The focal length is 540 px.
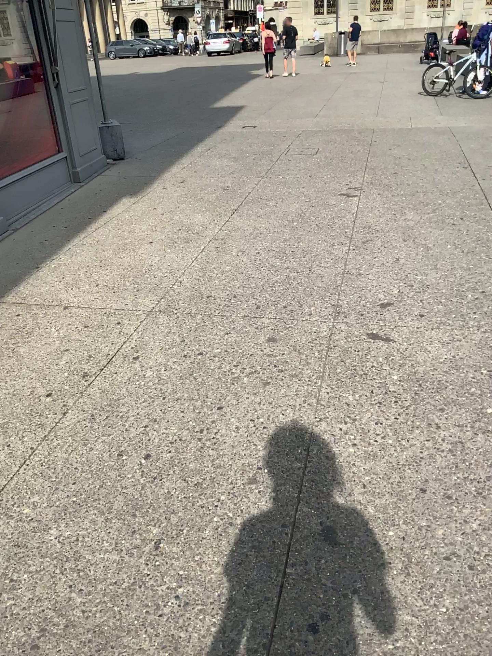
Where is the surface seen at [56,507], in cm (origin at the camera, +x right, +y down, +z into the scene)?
(-69, 68, 200)

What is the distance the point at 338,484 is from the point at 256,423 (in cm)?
49

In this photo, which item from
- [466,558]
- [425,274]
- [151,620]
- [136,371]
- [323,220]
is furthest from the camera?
[323,220]

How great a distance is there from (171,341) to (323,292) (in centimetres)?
105

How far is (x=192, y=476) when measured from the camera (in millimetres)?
2102

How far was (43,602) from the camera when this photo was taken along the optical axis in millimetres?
1675

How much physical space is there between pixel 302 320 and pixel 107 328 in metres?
1.15

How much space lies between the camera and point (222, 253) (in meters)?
4.19

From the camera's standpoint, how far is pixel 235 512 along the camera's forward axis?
6.33ft

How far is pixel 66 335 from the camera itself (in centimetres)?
319

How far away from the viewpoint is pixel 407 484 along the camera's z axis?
1.99m

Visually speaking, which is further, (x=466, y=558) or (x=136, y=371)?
(x=136, y=371)

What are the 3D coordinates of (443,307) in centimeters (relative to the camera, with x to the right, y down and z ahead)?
(116, -8, 319)

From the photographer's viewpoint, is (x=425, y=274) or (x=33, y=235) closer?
(x=425, y=274)

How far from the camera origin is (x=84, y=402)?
2.57 metres

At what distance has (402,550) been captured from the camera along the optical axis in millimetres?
1741

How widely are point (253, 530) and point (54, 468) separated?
869mm

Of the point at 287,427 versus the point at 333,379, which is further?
the point at 333,379

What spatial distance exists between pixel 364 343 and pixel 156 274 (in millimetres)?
1689

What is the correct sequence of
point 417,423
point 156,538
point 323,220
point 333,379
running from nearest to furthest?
point 156,538, point 417,423, point 333,379, point 323,220

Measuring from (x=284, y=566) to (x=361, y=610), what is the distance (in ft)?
0.86

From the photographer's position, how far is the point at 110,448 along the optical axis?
89.3 inches

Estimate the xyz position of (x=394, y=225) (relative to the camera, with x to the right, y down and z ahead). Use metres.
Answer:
(1.23, -0.78, 4.48)
